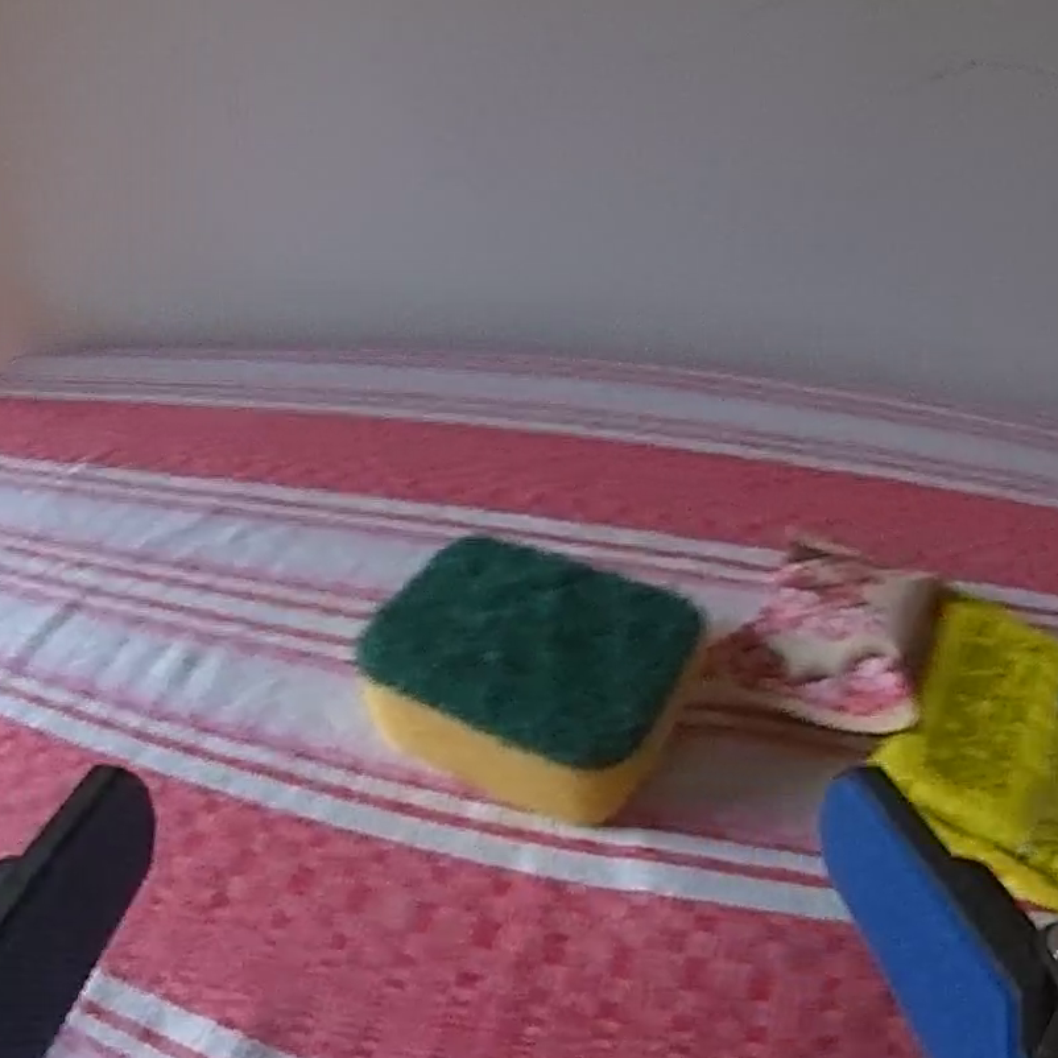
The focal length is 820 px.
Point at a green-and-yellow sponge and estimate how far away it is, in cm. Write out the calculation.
Pixel: (536, 678)
Edges: (367, 624), (673, 725)
Apparent span = √((673 − 367)² + (725 − 624)²) = 322 px
Real span ≈ 7.7 cm
Distance = focal length × real span ÷ apparent span = 820 × 7.7 ÷ 322 = 19.6 cm
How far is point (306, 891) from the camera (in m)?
0.171
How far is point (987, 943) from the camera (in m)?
0.066
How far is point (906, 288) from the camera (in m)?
0.311
